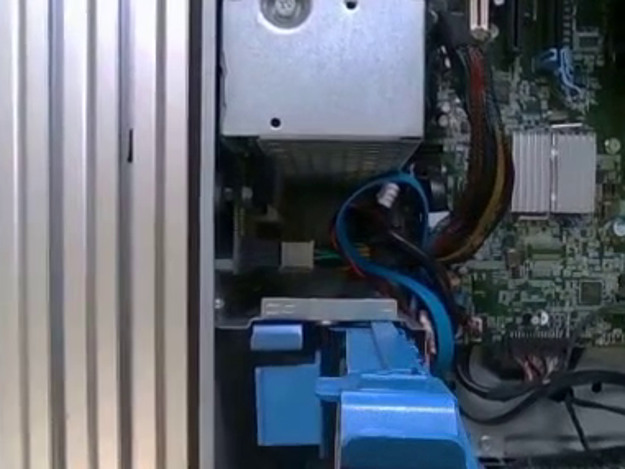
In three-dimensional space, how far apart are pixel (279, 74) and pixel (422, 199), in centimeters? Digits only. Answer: 10.2
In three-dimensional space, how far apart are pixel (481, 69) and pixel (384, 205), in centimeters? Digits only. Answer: 7.0
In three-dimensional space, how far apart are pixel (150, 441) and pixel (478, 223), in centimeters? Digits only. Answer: 22.5
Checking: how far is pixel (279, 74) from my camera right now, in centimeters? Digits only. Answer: 20.3
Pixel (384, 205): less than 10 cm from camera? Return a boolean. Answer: False
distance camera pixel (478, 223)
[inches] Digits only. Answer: 11.2
